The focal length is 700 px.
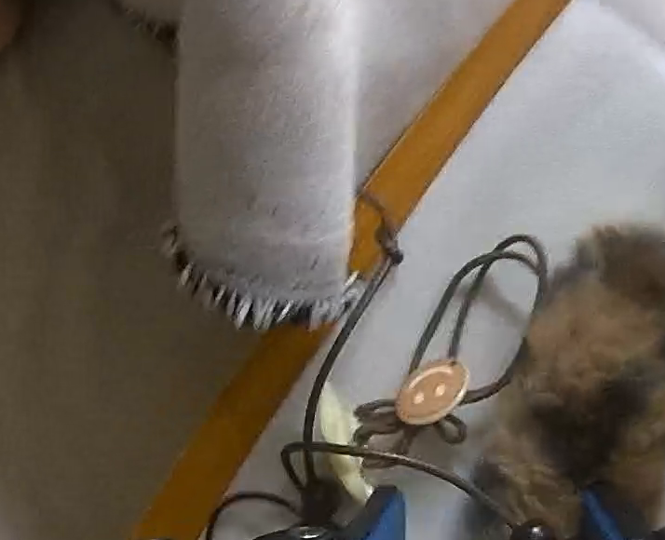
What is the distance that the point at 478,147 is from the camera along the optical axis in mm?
178

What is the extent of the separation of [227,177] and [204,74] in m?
0.020

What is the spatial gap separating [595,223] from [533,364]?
38 millimetres

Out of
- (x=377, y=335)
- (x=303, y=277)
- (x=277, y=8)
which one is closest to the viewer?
(x=277, y=8)

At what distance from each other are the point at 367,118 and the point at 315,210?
0.146ft

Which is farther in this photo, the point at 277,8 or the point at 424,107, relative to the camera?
the point at 424,107

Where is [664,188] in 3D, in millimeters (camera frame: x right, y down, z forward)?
(81, -22, 159)

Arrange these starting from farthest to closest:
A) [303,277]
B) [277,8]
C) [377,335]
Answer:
[377,335]
[303,277]
[277,8]

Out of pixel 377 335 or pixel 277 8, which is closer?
pixel 277 8

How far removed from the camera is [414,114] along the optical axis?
0.610ft

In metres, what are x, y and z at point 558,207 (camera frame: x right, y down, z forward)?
(0.055, -0.016, 0.167)

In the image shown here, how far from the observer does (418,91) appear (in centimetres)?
18.4

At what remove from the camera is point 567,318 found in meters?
0.159

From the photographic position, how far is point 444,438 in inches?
6.54

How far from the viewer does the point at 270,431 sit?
0.184 metres

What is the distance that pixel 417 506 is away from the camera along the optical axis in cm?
16.4

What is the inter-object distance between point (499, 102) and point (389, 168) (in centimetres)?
3.4

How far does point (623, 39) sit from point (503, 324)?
8.5 cm

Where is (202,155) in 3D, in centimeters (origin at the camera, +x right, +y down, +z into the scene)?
(-2.5, -2.2, 13.3)

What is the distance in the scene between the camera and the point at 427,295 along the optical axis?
174 mm

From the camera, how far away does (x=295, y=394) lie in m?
0.183

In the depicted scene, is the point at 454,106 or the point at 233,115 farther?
the point at 454,106

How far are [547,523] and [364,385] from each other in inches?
2.25
